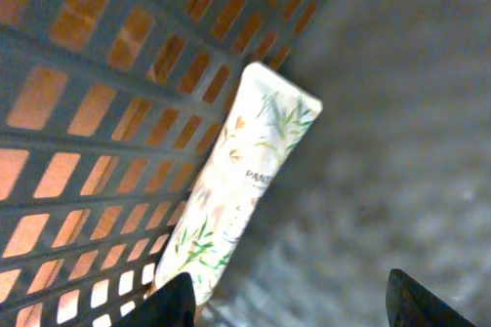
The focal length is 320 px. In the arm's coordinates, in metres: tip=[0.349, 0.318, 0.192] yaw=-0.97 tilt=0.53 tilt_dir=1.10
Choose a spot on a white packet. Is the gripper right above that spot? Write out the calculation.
White packet: pixel (275, 110)
Going straight down, the gripper lands at: (346, 221)
Error right in the picture ≈ -0.043 m
Error up in the picture ≈ 0.080 m
Picture right, in the arm's axes = (cos(yaw), sin(yaw)) = (cos(-0.97), sin(-0.97)) = (0.565, -0.825)
Picture up, in the arm's axes = (-sin(yaw), cos(yaw)) = (0.825, 0.565)
Move = error right × picture right + error up × picture up = -0.043 × (0.565, -0.825) + 0.080 × (0.825, 0.565) = (0.042, 0.081) m
New position = tip + move = (0.349, 0.318) + (0.042, 0.081) = (0.391, 0.399) m
Length of the move = √(0.042² + 0.081²) = 0.091 m
Lined up (within 0.02 m)? 0.091 ≥ 0.02, so no
